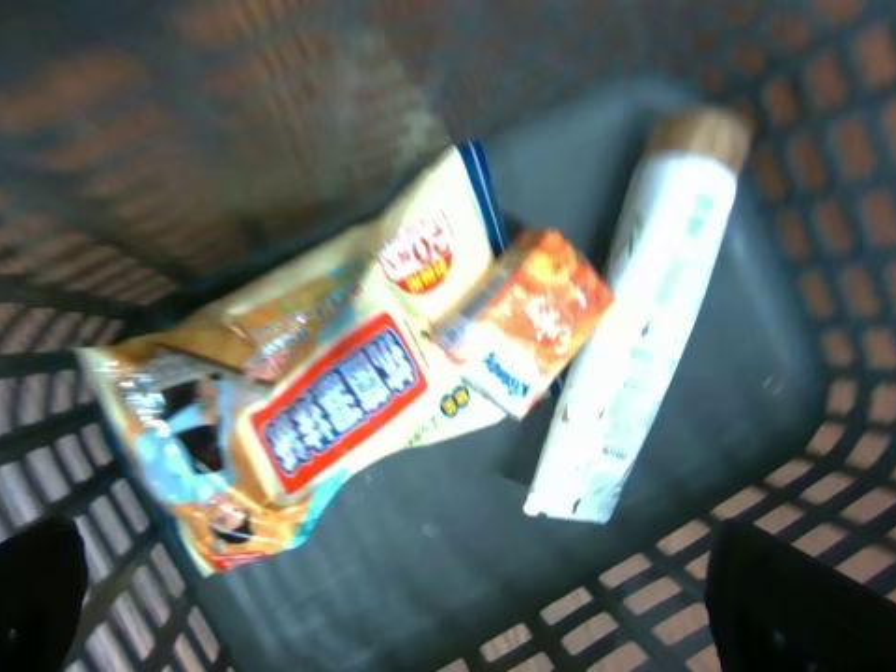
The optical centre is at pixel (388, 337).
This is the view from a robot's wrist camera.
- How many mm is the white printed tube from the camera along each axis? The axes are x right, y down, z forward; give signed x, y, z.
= [142, -69, 292]
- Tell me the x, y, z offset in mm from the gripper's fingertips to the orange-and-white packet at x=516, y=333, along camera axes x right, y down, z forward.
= [58, -36, 173]
